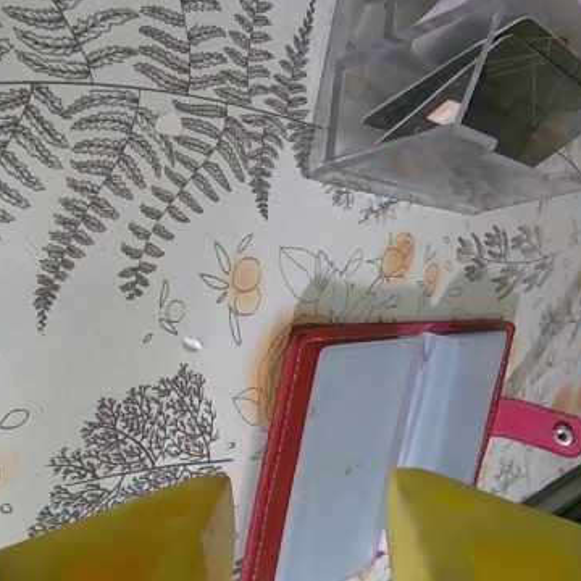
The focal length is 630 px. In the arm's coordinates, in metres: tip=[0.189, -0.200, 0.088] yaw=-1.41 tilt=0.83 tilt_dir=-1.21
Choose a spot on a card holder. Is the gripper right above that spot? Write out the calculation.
Card holder: pixel (375, 465)
Where the gripper would land: (66, 358)
Offset right in the image: about 0.108 m
Offset up in the image: about -0.079 m
Image right, in the arm's axes = (cos(yaw), sin(yaw)) = (cos(-1.41), sin(-1.41)) = (0.160, -0.987)
Image up, in the arm's axes = (-sin(yaw), cos(yaw)) = (0.987, 0.160)
Move = offset right * image right + offset up * image up = 0.108 * (0.160, -0.987) + (-0.079) * (0.987, 0.160) = (-0.061, -0.119) m
Target = tip + move = (0.189, -0.200) + (-0.061, -0.119) = (0.128, -0.319) m
Length of the move = sqrt((-0.061)^2 + (-0.119)^2) = 0.134 m
Lined up (within 0.02 m)? 0.134 >= 0.02, so no
